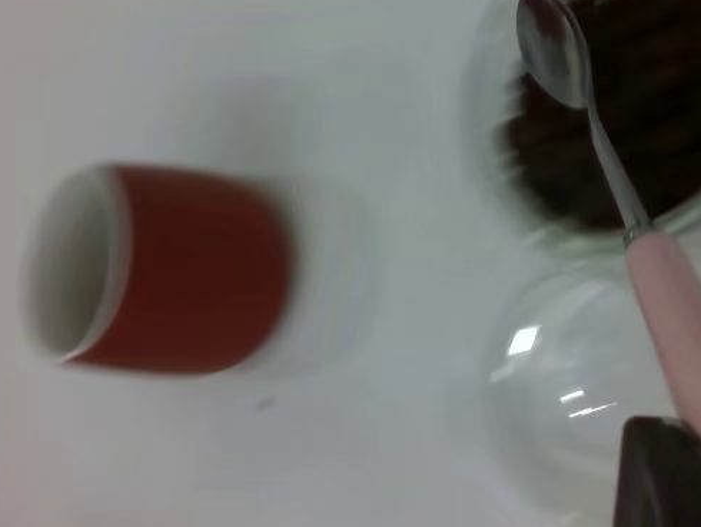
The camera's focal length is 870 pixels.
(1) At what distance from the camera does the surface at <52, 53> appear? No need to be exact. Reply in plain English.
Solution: 574 millimetres or so.
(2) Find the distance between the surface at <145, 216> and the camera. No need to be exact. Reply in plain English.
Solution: About 337 millimetres from the camera.
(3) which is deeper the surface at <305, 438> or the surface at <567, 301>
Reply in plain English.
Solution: The surface at <305, 438>, by depth.
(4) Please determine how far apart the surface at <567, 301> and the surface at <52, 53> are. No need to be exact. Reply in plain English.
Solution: Around 412 millimetres, point to point.
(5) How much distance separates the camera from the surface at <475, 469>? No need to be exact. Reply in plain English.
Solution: About 320 millimetres.
